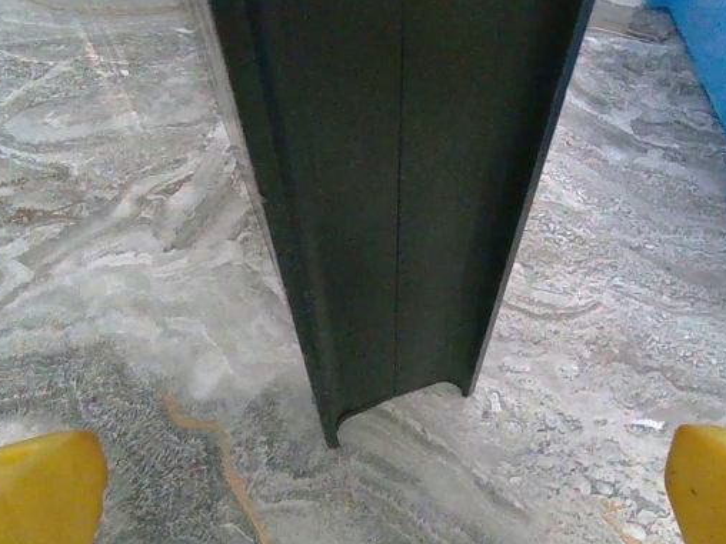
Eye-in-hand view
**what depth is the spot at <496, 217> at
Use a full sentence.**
In this image, the depth of the spot at <496, 217> is roughly 9.8 cm.

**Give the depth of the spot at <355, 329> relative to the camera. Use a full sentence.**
The range from the camera to the spot at <355, 329> is 11.6 cm.

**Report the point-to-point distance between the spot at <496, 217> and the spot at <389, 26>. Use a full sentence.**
The spot at <389, 26> lies at a distance from the spot at <496, 217> of about 4.6 cm.

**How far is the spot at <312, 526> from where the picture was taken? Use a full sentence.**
Looking through the camera, the spot at <312, 526> is about 14.2 cm away.

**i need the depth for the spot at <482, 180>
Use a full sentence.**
The spot at <482, 180> is at a depth of 8.9 cm.

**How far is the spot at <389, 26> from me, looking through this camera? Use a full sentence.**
The camera's distance to the spot at <389, 26> comes out to 6.2 cm.

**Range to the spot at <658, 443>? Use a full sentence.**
From the lens, the spot at <658, 443> is about 15.0 cm away.

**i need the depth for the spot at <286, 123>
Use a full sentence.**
Relative to the camera, the spot at <286, 123> sits at a depth of 6.7 cm.

